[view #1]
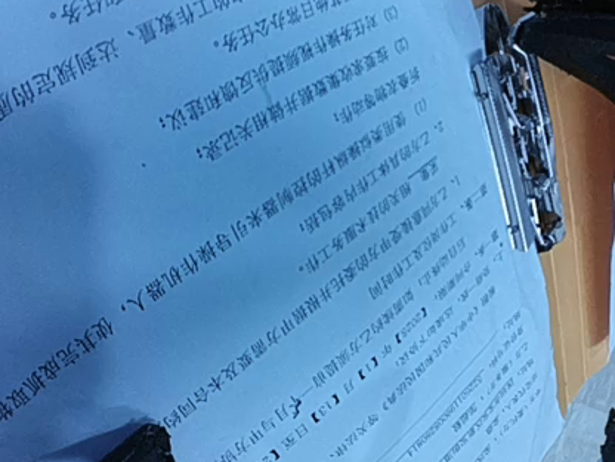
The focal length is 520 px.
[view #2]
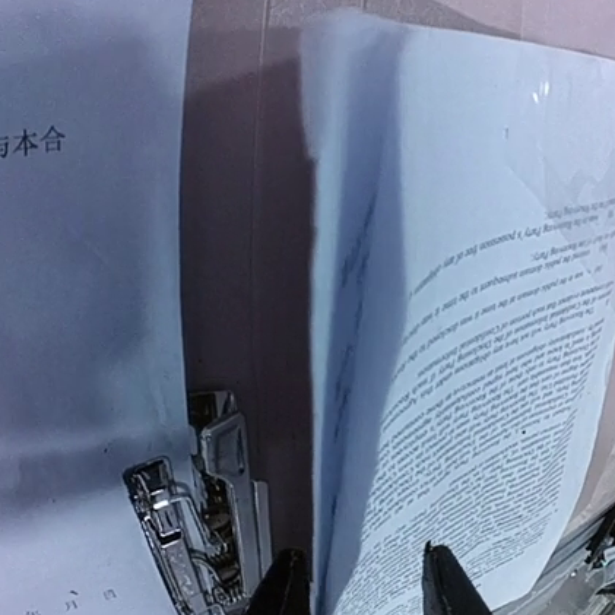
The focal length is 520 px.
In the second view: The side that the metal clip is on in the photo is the left.
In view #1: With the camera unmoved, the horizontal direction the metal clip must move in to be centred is left.
